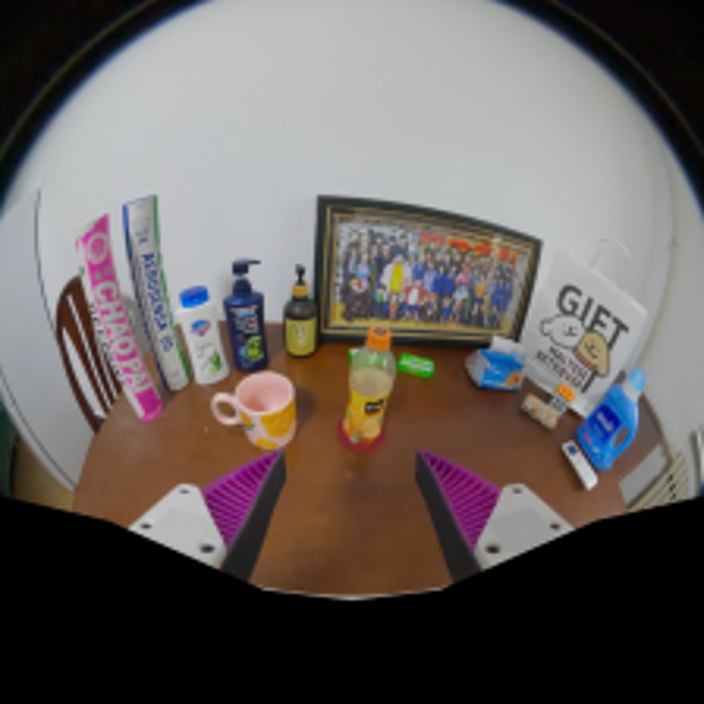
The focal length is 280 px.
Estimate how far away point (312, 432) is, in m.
0.47
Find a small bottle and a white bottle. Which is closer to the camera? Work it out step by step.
Small bottle: at (372, 369), depth ≈ 35.7 cm
White bottle: at (196, 312), depth ≈ 43.2 cm
Comparison: 35.7 < 43.2
Closer to the camera: small bottle
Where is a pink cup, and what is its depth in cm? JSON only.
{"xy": [265, 400], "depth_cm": 46.6}
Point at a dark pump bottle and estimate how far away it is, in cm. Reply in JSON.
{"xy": [246, 306], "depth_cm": 48.0}
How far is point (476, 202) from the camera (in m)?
0.58
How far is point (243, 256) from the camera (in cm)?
63.4
